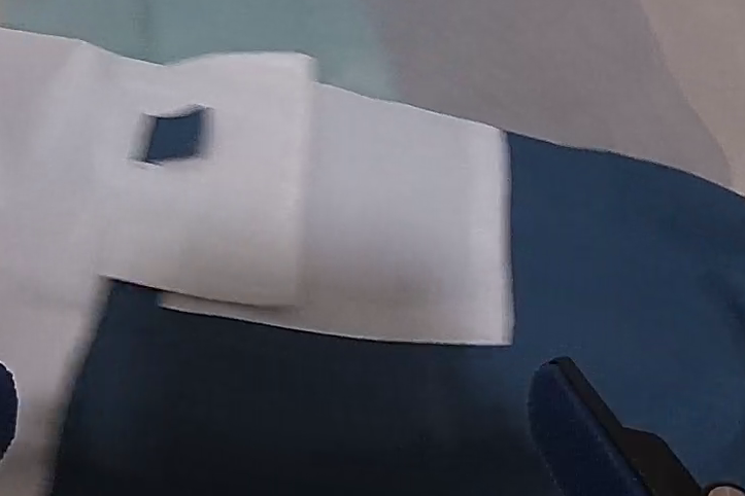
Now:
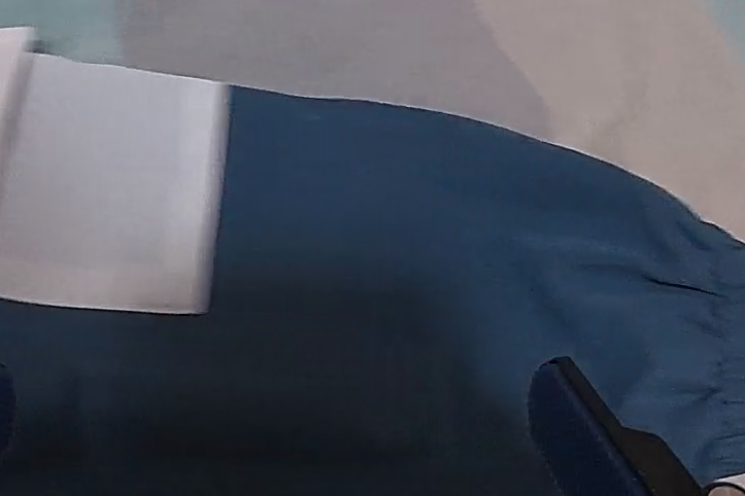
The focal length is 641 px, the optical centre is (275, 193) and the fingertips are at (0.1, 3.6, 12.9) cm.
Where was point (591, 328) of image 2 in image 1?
out of view
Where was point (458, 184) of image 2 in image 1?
[688, 231]
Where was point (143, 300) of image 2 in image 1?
[453, 333]
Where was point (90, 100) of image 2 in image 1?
[382, 136]
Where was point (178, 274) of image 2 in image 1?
[484, 308]
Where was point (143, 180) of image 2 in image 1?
[442, 219]
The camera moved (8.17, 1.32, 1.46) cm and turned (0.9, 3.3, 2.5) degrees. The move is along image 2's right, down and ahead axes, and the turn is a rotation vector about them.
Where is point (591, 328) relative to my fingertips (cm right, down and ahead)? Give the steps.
Same point in image 1: out of view, so can't triangulate
Depth by eye ≈ 16.9 cm
Right of the camera ≈ 9.3 cm
Down from the camera ≈ 4.0 cm
Offset = (right, down, depth) − fingertips = (9.3, 4.0, 16.9) − (0.1, 3.6, 12.9) = (9.2, 0.4, 4.0) cm
Would closing now pinch that exact spot? no
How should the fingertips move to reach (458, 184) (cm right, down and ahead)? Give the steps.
Same point in image 1: (688, 231)
Lens distortion: too large to triangulate
Depth by eye ≈ 18.9 cm
Right of the camera = (x − centre x) × depth ÷ focal length = (458 − 275) × 18.9 ÷ 641 = 5.4 cm
Down from the camera = (y − centre y) × depth ÷ focal length = (184 − 193) × 18.9 ÷ 641 = -0.3 cm
Offset = (right, down, depth) − fingertips = (5.4, -0.3, 18.9) − (0.1, 3.6, 12.9) = (5.3, -3.9, 6.0) cm
Would closing now pinch that exact spot? no
